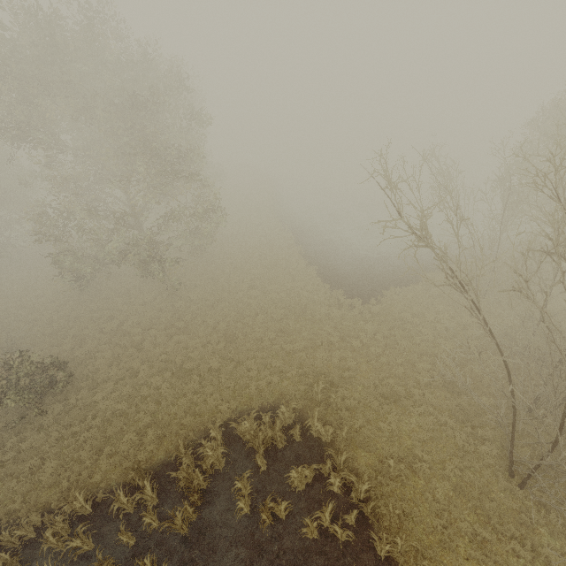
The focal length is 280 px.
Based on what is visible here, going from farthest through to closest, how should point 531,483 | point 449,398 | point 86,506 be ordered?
point 449,398, point 86,506, point 531,483

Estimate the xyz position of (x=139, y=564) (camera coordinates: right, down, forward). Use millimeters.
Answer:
(-5027, 9852, 9898)

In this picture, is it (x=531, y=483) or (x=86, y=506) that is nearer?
(x=531, y=483)

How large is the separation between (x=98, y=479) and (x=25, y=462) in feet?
12.5

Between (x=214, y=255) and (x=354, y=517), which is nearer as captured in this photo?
(x=354, y=517)

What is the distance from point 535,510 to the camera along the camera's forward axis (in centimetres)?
963

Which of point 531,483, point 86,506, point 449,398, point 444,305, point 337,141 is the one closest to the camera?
point 531,483

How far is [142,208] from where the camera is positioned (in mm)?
23734

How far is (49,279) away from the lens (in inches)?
1081

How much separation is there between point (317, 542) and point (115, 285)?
24305mm

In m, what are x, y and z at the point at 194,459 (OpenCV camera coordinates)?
(-3.95, 7.84, 12.58)

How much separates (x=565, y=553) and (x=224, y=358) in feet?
50.8

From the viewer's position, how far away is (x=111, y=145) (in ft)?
68.6

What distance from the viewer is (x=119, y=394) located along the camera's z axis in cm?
1573

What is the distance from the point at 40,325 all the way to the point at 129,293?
6.69m

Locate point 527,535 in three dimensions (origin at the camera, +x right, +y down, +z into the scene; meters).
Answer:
(7.90, 8.16, 9.14)

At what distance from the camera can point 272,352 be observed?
17.2m

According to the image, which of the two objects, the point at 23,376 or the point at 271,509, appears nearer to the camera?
the point at 271,509

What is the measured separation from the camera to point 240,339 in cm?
1845
